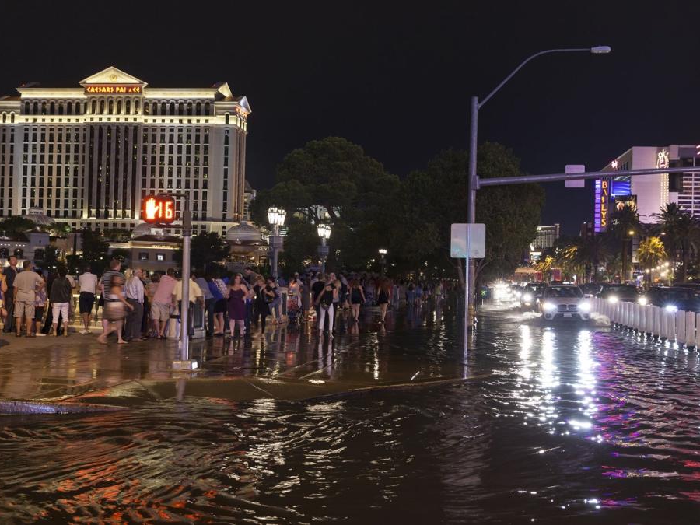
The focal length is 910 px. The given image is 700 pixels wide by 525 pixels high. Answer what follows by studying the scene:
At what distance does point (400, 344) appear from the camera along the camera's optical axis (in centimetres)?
2284

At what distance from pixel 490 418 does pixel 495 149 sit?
3796 centimetres

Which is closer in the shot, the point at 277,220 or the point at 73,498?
the point at 73,498

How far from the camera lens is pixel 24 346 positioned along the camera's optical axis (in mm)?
18179

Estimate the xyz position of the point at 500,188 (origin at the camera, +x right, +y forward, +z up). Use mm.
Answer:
(8038, 48074, 3947)

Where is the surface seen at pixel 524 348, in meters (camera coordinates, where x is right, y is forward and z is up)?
(4.36, 22.44, -2.15)

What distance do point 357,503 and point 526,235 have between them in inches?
1732

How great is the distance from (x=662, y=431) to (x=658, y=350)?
42.6 ft

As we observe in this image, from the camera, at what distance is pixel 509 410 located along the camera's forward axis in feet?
39.5

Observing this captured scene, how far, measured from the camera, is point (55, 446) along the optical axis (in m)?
9.21

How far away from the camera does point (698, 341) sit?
869 inches

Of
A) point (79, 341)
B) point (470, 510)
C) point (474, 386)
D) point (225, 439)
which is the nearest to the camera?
point (470, 510)

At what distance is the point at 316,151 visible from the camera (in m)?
72.0

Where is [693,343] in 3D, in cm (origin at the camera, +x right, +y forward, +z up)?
(863, 2244, -203)

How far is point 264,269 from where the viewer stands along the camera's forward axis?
56.1m

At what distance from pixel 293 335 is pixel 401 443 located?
49.7ft

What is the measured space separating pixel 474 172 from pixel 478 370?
24.4 ft

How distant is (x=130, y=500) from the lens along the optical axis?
23.0ft

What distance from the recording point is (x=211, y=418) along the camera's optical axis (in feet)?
36.7

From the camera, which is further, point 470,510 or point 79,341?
point 79,341

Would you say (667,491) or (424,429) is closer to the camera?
(667,491)

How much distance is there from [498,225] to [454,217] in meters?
2.72

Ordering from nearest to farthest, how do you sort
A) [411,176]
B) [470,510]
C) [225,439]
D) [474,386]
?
1. [470,510]
2. [225,439]
3. [474,386]
4. [411,176]
